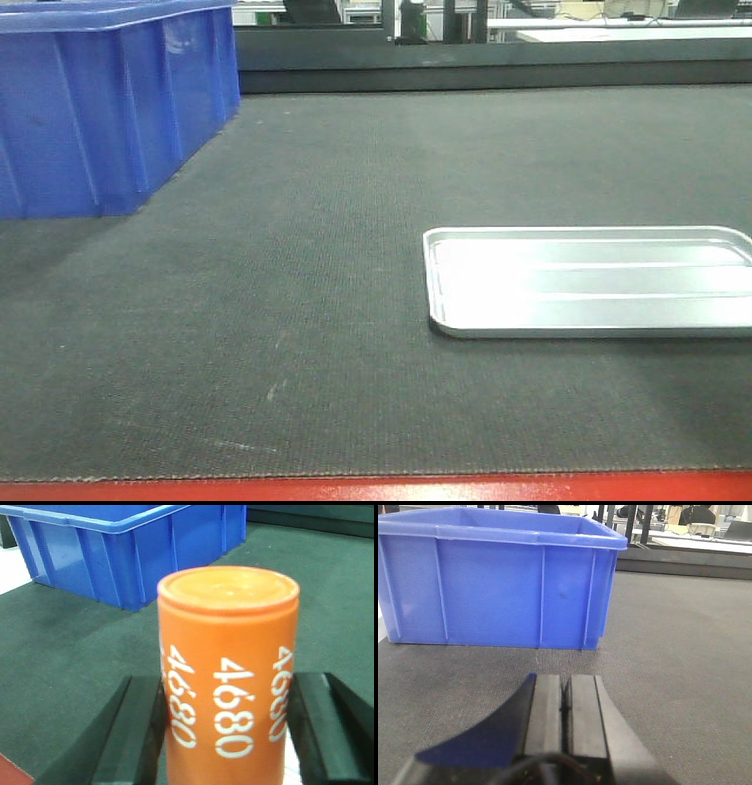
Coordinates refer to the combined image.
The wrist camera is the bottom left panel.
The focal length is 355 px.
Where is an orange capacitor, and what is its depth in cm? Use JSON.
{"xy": [228, 650], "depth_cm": 9.0}
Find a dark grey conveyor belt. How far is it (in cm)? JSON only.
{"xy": [366, 598], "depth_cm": 66.3}
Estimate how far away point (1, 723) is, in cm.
43.4
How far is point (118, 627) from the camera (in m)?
0.611
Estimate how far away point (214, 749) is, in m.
0.102
